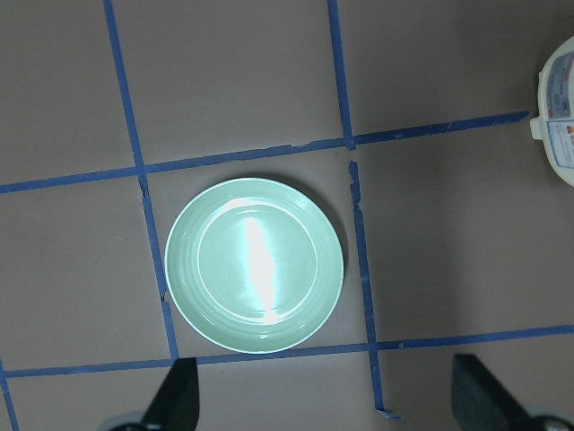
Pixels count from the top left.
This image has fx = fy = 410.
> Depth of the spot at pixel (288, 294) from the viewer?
roughly 48.6 cm
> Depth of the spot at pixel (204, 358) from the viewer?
roughly 51.4 cm
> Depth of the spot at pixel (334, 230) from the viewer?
roughly 47.2 cm
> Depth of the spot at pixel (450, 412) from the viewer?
roughly 49.3 cm
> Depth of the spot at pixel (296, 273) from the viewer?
roughly 48.1 cm
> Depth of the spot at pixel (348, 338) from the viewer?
roughly 49.1 cm
